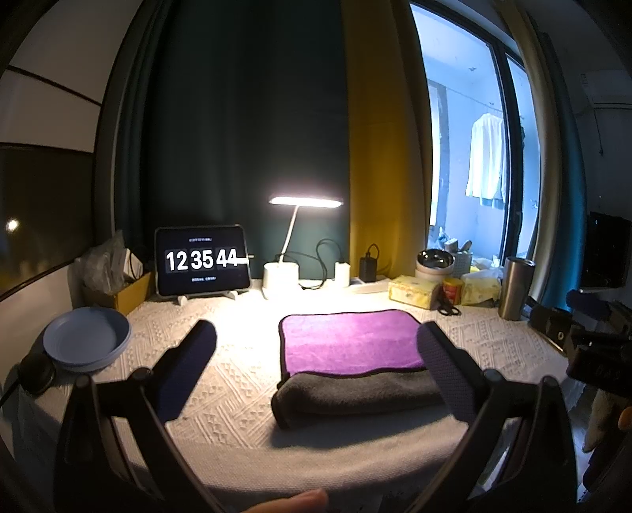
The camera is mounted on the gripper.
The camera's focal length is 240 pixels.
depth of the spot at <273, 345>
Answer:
400 millimetres, roughly.
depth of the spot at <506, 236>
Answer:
966 millimetres, roughly.
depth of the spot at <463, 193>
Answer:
2143 millimetres, roughly.
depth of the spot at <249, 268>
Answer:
683 millimetres, roughly.
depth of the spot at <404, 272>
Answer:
732 millimetres, roughly.
